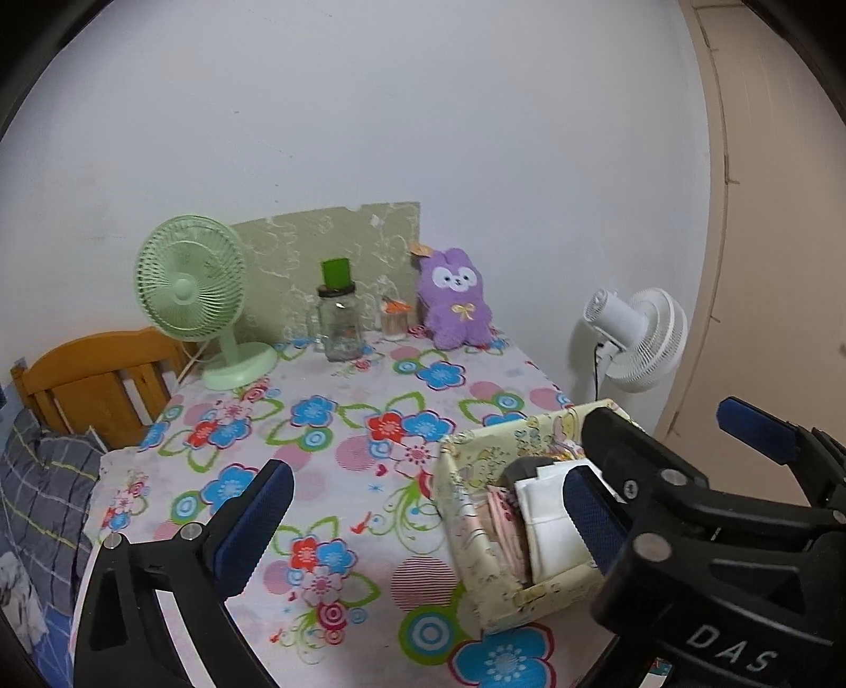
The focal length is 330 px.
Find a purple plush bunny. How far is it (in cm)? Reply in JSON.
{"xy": [450, 282], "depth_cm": 62.9}
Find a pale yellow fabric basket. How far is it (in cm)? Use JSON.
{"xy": [474, 457], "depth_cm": 28.5}
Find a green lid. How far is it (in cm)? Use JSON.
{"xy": [336, 271], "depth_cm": 54.0}
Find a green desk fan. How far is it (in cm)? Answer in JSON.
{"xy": [192, 263], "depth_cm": 37.5}
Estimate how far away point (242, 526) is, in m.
0.071
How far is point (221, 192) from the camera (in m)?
0.508
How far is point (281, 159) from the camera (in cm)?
51.3
